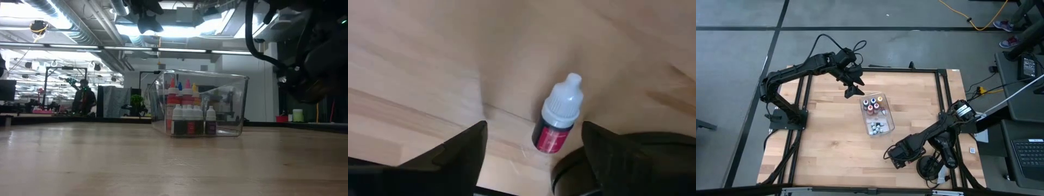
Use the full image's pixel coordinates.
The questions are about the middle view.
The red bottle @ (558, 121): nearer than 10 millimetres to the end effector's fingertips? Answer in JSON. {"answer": false}
